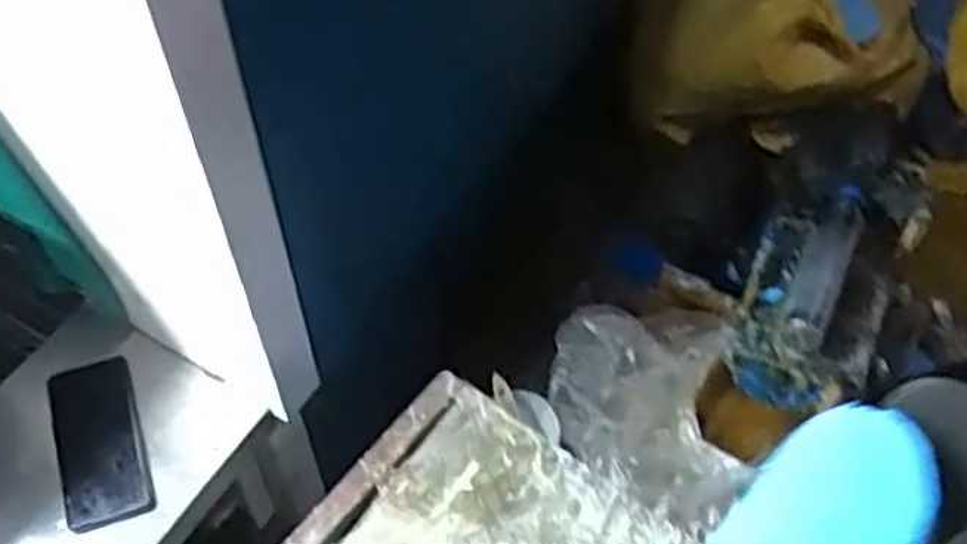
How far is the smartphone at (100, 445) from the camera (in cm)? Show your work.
Edge pixels: (81, 366), (114, 524)
Actual size across the line of sight: about 14.7 cm
Size in the image = sqrt((114 - 81)^2 + (524 - 366)^2) = 161 px
Focal length: about 930 px
Distance = focal length * actual size / size in the image = 930 * 14.7 / 161 = 84.9 cm
